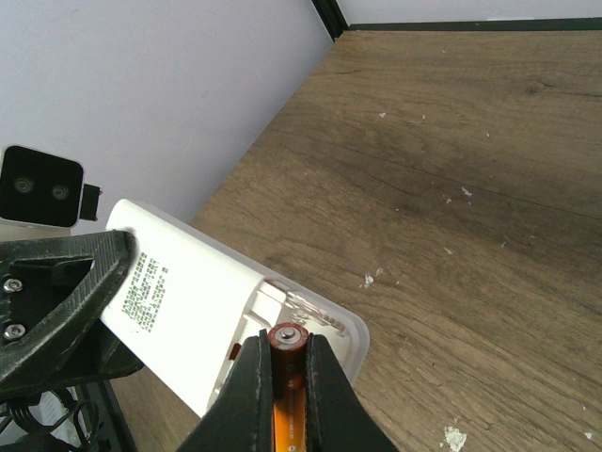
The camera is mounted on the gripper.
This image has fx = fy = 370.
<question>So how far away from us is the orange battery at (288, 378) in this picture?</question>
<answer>8.9 cm</answer>
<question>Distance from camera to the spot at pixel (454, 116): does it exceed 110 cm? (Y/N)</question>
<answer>N</answer>
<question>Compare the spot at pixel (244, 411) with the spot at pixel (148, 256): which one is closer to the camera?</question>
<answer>The spot at pixel (244, 411)</answer>
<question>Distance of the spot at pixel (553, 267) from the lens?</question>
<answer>31.0 cm</answer>
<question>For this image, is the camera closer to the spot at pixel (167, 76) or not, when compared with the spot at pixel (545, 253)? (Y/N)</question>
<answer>N</answer>
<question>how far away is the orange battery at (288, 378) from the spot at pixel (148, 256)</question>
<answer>8.4 cm</answer>
